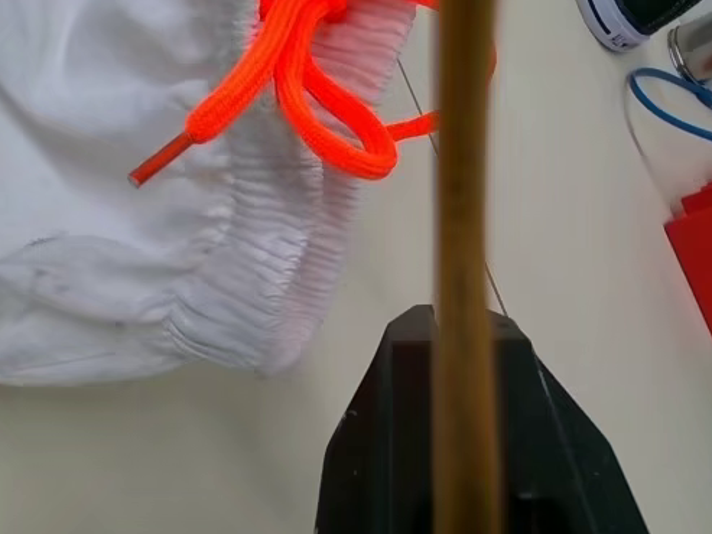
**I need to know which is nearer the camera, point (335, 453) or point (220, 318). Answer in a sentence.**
In this photo, of point (335, 453) and point (220, 318), the one closer to the camera is point (335, 453).

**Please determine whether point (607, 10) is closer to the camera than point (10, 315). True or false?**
false

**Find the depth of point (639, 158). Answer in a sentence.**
Judging by eye, point (639, 158) is 0.412 meters from the camera.

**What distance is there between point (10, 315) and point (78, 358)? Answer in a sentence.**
A straight line from point (10, 315) to point (78, 358) would be 0.015 meters long.

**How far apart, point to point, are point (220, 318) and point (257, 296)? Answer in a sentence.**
The real-world distance between point (220, 318) and point (257, 296) is approximately 0.012 meters.

